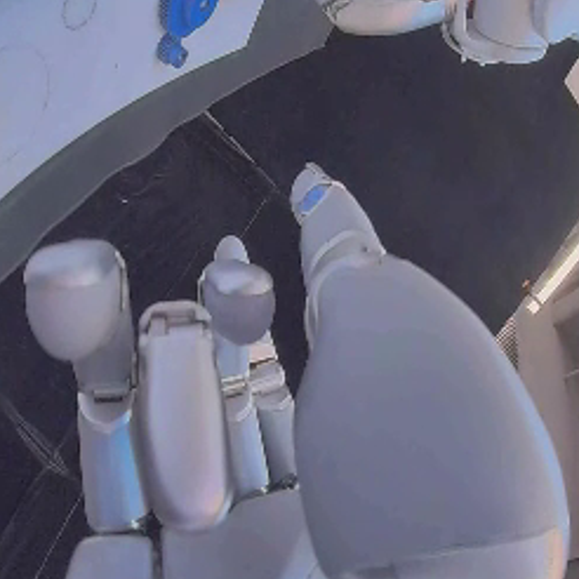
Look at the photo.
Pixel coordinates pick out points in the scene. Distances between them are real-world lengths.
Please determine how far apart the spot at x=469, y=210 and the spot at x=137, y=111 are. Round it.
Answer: 98 cm
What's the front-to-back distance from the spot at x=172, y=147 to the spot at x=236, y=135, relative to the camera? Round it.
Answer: 16 cm
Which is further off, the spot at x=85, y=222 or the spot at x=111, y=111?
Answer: The spot at x=85, y=222
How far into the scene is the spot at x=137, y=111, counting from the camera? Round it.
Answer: 27 cm
